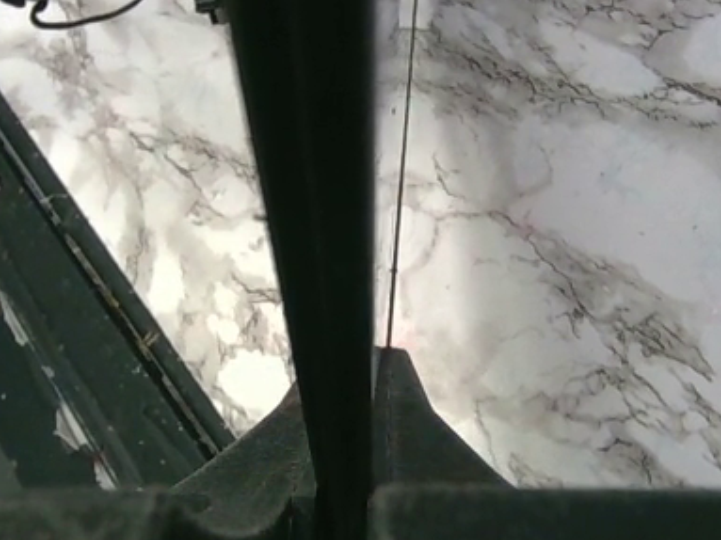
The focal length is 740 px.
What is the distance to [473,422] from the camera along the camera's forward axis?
36.9cm

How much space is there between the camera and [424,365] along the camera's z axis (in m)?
0.388

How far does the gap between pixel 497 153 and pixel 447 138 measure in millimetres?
32

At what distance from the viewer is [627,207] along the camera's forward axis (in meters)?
0.355

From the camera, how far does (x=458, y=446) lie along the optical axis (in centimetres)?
9.2

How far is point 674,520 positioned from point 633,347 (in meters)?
0.329

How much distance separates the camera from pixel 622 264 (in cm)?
35.0

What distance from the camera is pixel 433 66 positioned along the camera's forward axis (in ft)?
1.396

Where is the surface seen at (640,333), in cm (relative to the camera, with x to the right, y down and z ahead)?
(13.1, 3.0, 33.9)

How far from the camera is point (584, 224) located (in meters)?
0.363

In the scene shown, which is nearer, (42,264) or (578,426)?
(578,426)

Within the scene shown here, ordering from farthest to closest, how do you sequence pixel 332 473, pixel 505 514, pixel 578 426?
pixel 578 426 > pixel 332 473 > pixel 505 514

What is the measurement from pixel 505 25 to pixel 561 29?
3.3cm

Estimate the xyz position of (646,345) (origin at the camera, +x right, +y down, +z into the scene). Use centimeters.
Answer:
(13.3, 3.5, 33.7)

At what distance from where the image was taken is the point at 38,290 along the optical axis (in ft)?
1.780

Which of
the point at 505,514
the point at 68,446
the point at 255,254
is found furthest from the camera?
the point at 68,446

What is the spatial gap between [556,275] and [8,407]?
1.289ft

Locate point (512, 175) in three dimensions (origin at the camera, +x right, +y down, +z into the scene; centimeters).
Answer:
(8.1, -5.0, 38.7)

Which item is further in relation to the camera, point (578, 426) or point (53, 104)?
point (53, 104)

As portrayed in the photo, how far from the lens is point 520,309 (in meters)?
0.370

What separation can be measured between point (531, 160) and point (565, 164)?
0.018 metres

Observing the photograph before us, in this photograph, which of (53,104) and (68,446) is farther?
(53,104)

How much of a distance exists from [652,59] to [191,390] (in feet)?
1.061
